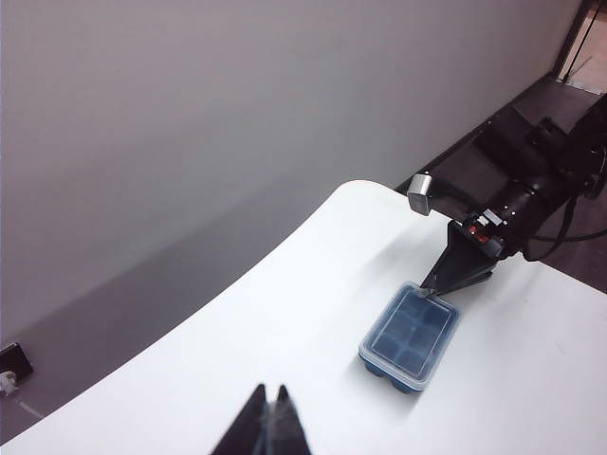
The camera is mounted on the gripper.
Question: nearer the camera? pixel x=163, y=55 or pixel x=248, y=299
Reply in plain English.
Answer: Weighing pixel x=163, y=55 against pixel x=248, y=299 for camera distance, the nearer is pixel x=248, y=299.

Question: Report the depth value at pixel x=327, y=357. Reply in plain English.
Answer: The distance between the lens and pixel x=327, y=357 is 17.1 inches.

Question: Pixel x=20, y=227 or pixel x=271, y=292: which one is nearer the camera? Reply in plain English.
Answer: Comparing pixel x=20, y=227 with pixel x=271, y=292, the nearer to the camera is pixel x=271, y=292.

